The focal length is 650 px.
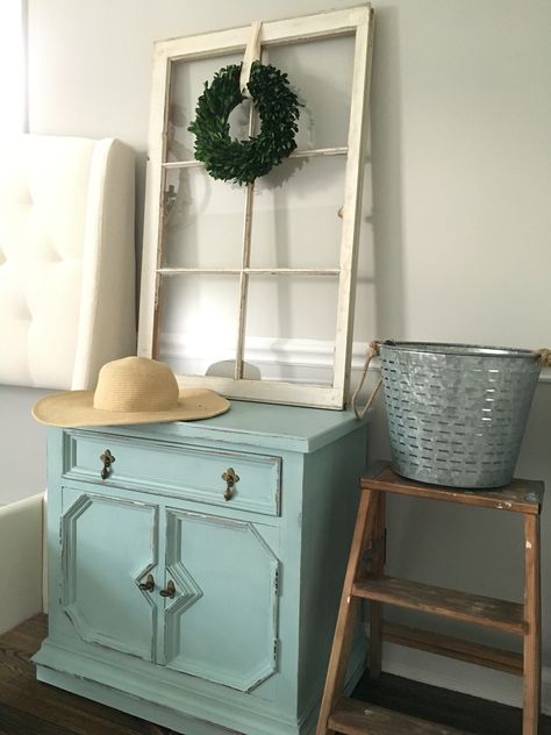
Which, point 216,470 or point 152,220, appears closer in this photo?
point 216,470

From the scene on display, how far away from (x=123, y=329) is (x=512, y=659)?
1472mm

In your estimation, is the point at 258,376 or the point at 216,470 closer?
the point at 216,470

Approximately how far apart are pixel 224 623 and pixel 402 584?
1.44 ft

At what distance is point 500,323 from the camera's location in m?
1.75

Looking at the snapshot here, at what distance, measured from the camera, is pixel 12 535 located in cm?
189

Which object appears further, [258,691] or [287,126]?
[287,126]

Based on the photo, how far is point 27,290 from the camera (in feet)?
7.22

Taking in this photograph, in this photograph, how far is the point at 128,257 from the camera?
2.14 m

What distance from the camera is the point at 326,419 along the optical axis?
1670 millimetres

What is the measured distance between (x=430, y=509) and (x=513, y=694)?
54 centimetres

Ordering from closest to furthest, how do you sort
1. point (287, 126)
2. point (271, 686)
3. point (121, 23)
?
point (271, 686) → point (287, 126) → point (121, 23)

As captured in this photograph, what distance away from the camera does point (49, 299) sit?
2.16 m

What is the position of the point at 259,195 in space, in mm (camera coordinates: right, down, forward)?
(-47, -517, 1975)

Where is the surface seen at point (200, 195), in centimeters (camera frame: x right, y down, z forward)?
(-24, -54, 205)

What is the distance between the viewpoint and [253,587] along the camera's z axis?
5.04ft

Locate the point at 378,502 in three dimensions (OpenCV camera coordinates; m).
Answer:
(0.28, 0.36, 1.76)

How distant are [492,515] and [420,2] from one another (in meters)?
1.42

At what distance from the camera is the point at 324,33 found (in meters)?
1.83

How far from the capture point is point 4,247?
2234 millimetres

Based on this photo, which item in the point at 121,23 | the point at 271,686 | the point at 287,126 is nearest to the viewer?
the point at 271,686

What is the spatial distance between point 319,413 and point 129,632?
0.75 metres

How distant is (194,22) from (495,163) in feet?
3.48
